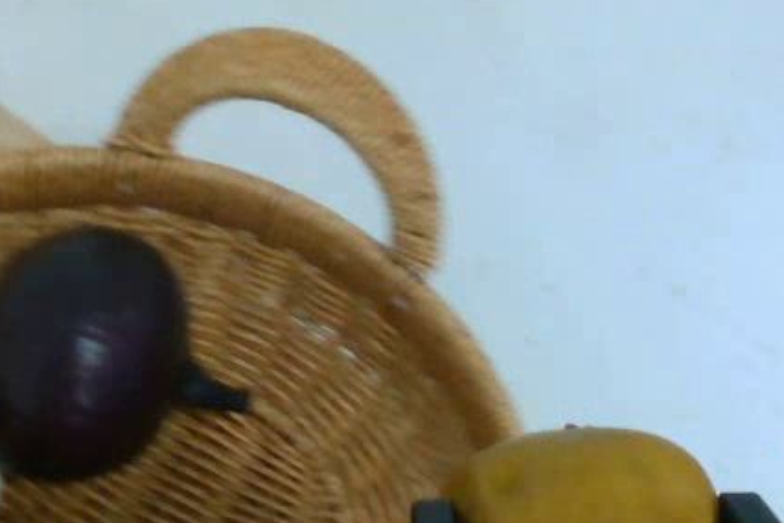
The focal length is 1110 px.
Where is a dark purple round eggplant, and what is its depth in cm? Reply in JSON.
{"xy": [72, 345], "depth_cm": 31.6}
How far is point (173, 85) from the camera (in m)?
0.41
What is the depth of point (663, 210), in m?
0.48
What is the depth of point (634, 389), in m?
0.44
